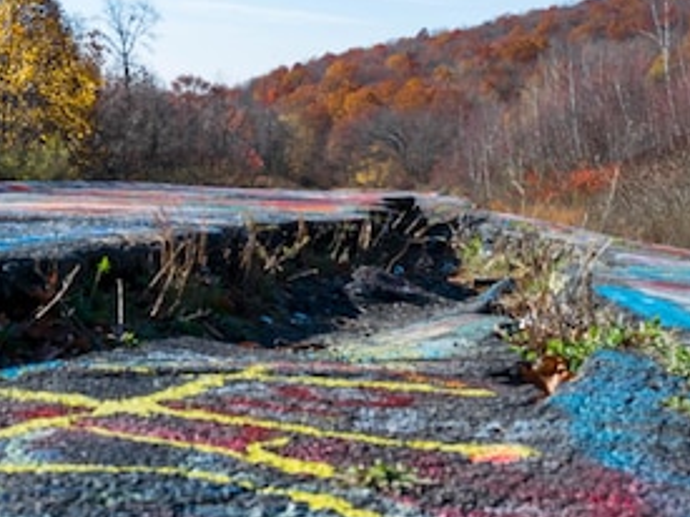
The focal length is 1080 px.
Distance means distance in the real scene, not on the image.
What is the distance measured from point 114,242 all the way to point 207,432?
3.11 metres

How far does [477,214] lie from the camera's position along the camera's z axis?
44.8 ft

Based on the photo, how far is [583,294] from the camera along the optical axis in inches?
176

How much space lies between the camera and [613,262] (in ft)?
26.8

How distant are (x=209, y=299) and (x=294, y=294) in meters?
1.28

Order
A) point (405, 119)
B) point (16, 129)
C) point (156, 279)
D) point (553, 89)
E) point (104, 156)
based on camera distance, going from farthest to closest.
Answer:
point (405, 119) > point (553, 89) > point (104, 156) > point (16, 129) > point (156, 279)

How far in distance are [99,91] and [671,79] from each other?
19.9 metres

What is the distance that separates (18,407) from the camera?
2.78 meters

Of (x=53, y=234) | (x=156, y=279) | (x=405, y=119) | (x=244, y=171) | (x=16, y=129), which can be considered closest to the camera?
(x=156, y=279)

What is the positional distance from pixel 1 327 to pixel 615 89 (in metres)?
36.9

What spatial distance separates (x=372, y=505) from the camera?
211cm

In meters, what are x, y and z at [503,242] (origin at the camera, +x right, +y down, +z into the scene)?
(1.49, -0.16, 10.07)

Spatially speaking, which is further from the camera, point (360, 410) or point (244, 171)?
point (244, 171)

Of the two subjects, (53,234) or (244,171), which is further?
(244,171)

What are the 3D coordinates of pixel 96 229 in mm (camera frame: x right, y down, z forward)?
(-1430, -173, 6327)

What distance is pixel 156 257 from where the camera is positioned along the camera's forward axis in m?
5.56

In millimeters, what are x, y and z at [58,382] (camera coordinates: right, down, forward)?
(-798, 344, 3101)

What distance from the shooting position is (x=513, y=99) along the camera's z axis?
59160 millimetres

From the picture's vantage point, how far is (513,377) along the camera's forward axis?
3.54m

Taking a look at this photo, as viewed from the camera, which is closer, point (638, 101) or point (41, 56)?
point (41, 56)

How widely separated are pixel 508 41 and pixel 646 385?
67247mm

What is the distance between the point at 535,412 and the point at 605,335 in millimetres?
1056

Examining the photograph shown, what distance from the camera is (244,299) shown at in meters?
5.87
